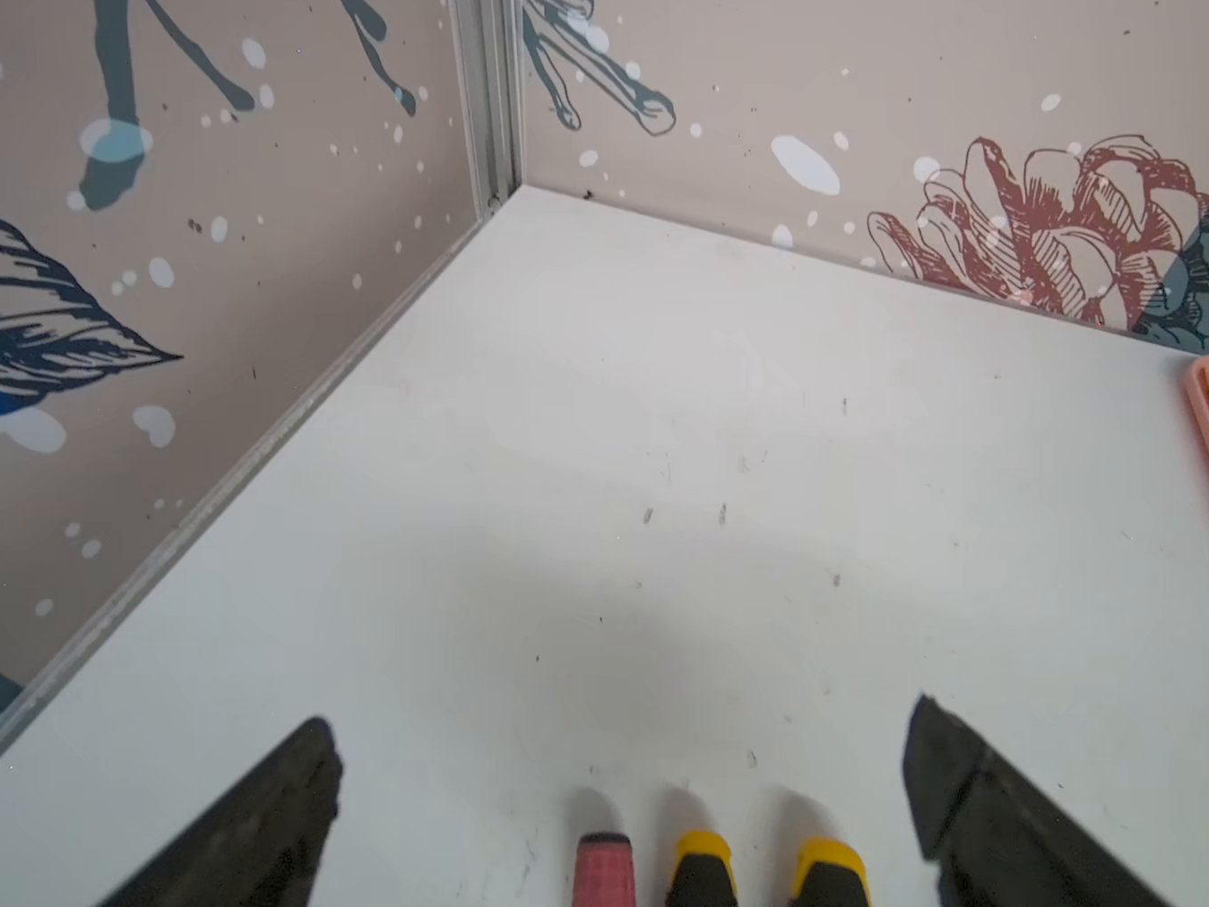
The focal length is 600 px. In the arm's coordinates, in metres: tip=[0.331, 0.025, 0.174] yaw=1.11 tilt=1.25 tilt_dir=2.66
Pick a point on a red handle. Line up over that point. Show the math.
Red handle: at (604, 886)
Where the gripper would land: (591, 893)
Offset right in the image: about 0.004 m
Offset up in the image: about 0.001 m
Image right, in the arm's axes = (cos(yaw), sin(yaw)) = (cos(1.11), sin(1.11)) = (0.445, 0.896)
Image up, in the arm's axes = (-sin(yaw), cos(yaw)) = (-0.896, 0.445)
Move = offset right * image right + offset up * image up = 0.004 * (0.445, 0.896) + 0.001 * (-0.896, 0.445) = (0.001, 0.004) m
New position = tip + move = (0.331, 0.025) + (0.001, 0.004) = (0.332, 0.029) m
Distance to move = sqrt(0.001^2 + 0.004^2) = 0.004 m
Lined up to begin with (within 0.02 m)? 0.004 < 0.02, so yes
